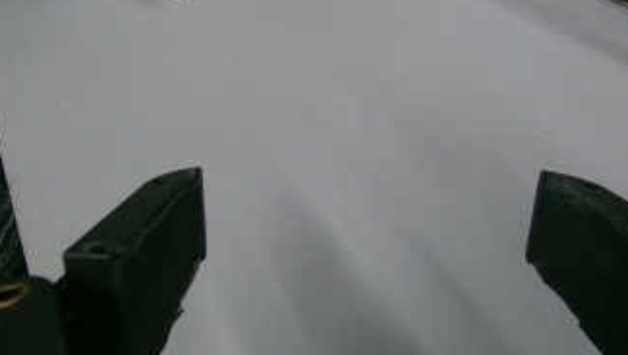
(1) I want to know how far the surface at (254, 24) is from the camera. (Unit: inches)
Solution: 8 inches
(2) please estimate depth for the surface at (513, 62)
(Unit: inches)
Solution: 7 inches
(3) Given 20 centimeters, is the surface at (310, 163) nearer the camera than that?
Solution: Yes
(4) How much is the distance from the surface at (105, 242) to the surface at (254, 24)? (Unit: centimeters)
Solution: 18 centimeters
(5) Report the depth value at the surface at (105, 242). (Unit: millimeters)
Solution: 65 millimeters
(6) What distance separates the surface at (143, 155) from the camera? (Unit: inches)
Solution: 7 inches
